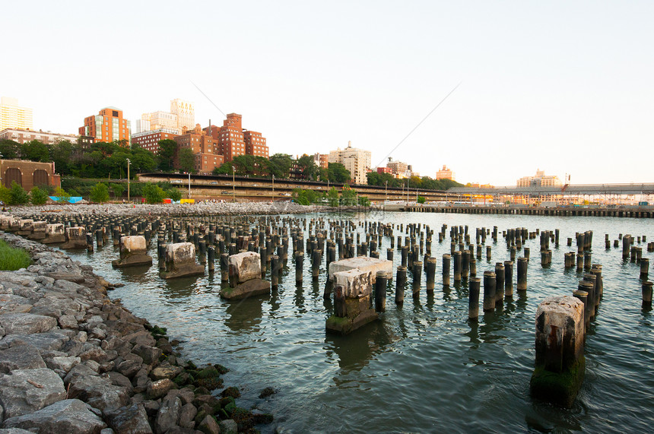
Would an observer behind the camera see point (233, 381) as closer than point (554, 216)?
Yes

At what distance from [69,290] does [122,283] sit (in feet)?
17.0

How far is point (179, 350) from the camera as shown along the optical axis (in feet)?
30.5

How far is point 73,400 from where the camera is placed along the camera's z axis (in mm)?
5188

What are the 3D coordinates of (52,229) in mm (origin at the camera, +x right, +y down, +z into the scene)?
(-21756, 1023, 28562)

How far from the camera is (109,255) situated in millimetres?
23203

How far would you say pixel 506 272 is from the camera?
1428cm

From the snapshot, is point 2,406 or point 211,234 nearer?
point 2,406

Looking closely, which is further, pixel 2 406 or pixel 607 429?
pixel 607 429

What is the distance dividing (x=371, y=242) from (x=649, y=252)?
21.0 metres

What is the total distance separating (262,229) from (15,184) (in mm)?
50284

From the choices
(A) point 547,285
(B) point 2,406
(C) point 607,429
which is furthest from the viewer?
(A) point 547,285

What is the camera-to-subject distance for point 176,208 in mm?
61750

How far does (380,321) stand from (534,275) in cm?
1121

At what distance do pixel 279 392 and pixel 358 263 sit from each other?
19.7ft

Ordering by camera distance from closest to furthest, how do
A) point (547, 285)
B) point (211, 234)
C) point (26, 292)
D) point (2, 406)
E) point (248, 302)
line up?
point (2, 406) < point (26, 292) < point (248, 302) < point (547, 285) < point (211, 234)

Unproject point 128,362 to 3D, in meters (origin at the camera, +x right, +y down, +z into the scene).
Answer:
(-3.90, 2.87, 7.10)

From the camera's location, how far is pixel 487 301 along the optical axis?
40.8ft

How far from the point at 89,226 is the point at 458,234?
34.2 metres

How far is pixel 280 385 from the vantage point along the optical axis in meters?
7.75

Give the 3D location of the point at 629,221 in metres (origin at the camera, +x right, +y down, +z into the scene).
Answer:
(48.89, 0.74, 58.38)

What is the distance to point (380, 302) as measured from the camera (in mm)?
12172

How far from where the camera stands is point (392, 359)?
30.0 feet
